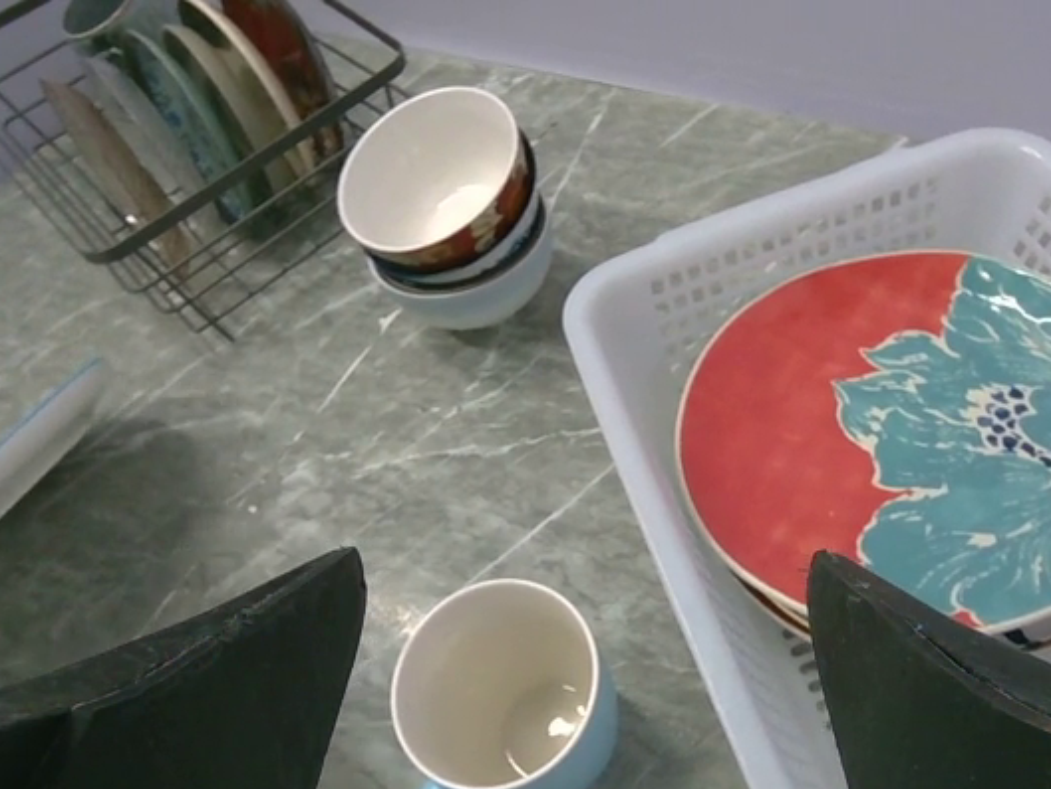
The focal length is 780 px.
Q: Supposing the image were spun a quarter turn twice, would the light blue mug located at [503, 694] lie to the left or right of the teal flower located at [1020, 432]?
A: Right.
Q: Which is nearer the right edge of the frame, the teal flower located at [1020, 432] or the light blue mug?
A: The teal flower.
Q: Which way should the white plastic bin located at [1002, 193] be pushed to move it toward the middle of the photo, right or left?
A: Left.
